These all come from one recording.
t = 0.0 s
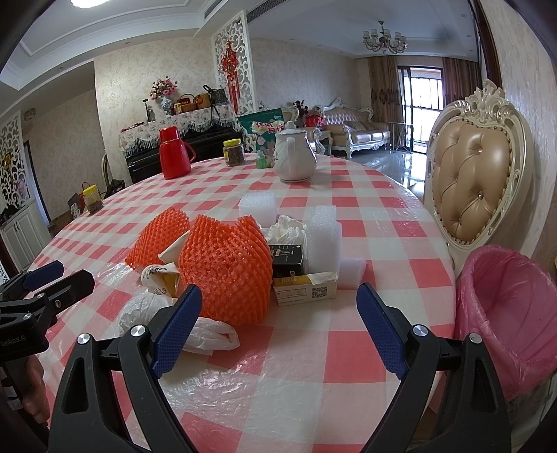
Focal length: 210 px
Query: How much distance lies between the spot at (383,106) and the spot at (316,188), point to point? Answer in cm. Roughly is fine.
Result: ~565 centimetres
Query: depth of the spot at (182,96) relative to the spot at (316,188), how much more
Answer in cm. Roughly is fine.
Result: ~180 centimetres
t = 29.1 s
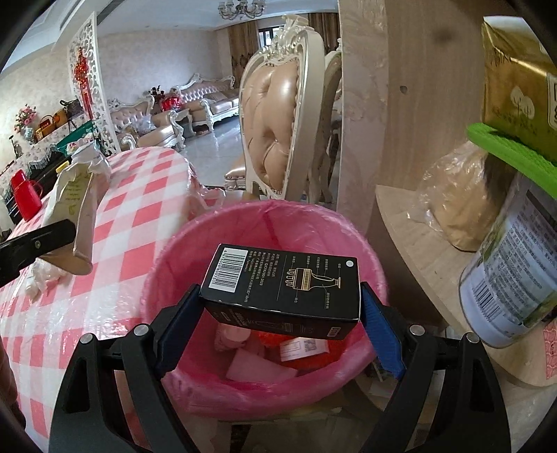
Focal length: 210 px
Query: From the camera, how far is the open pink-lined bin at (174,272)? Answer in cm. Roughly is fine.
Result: ~23 centimetres
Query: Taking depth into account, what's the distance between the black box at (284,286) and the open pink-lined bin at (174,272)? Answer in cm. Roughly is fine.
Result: ~18 centimetres
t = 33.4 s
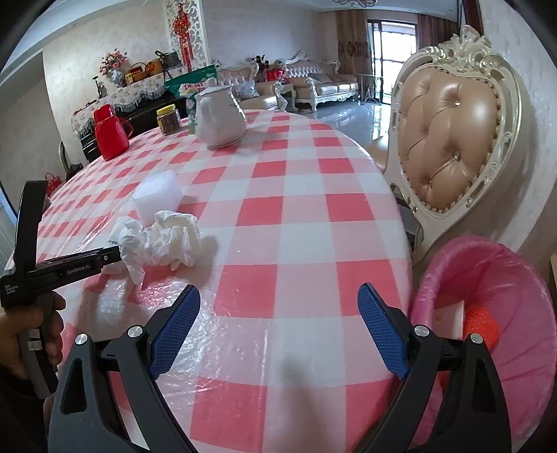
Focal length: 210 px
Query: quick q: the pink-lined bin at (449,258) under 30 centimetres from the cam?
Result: yes
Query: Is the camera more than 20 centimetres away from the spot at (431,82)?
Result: yes
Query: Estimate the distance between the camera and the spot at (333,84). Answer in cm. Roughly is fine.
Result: ~355 centimetres
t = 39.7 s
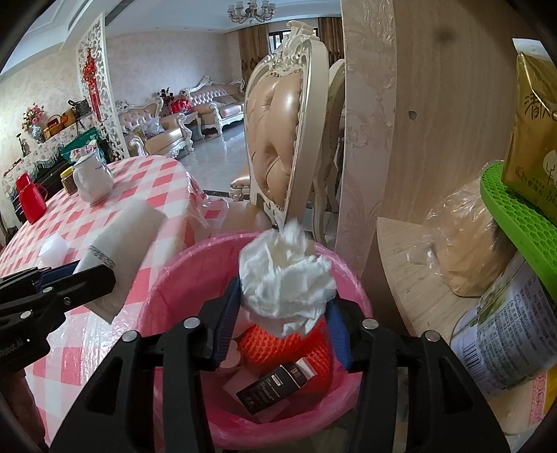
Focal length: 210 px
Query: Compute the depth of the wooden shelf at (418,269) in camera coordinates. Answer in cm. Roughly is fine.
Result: ~19 centimetres
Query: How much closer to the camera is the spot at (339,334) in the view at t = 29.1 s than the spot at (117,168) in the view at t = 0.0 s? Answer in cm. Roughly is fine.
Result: 202 centimetres
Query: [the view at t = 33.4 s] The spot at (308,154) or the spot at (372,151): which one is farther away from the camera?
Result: the spot at (372,151)
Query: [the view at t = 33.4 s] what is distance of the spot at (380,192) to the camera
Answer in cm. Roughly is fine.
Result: ~28 centimetres
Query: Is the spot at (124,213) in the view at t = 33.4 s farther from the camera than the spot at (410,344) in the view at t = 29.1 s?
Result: yes
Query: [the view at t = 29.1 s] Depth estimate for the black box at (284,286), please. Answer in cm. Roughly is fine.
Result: ~11 centimetres
